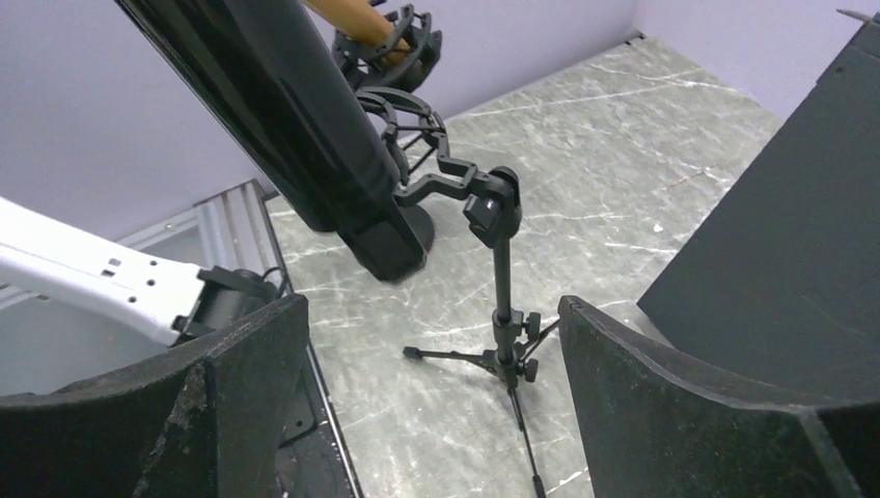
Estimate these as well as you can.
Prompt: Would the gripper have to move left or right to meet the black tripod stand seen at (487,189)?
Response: Right.

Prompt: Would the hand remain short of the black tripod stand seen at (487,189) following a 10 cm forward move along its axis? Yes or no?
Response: No.

